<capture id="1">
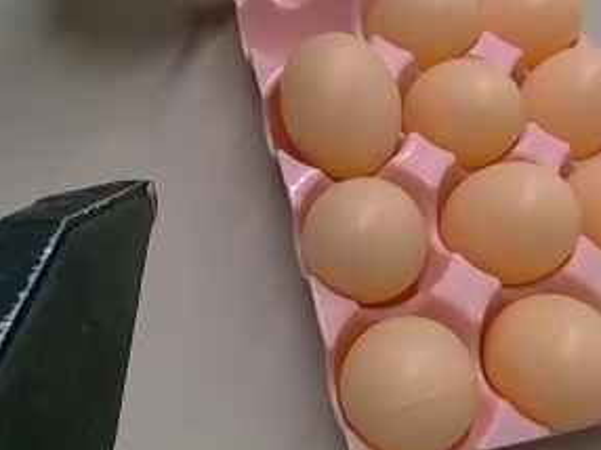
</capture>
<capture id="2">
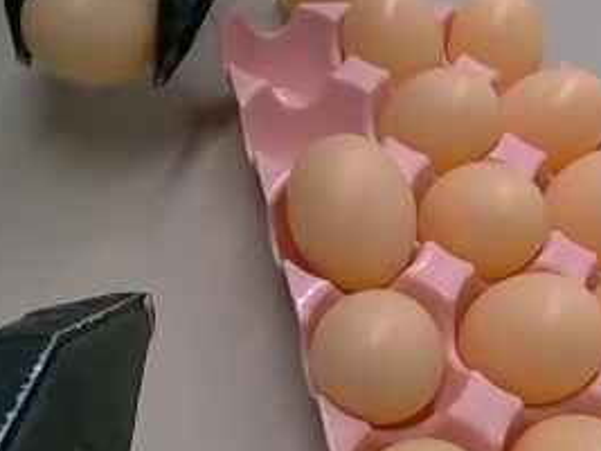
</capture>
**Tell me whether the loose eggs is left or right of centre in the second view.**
right

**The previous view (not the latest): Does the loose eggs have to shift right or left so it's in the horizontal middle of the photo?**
left

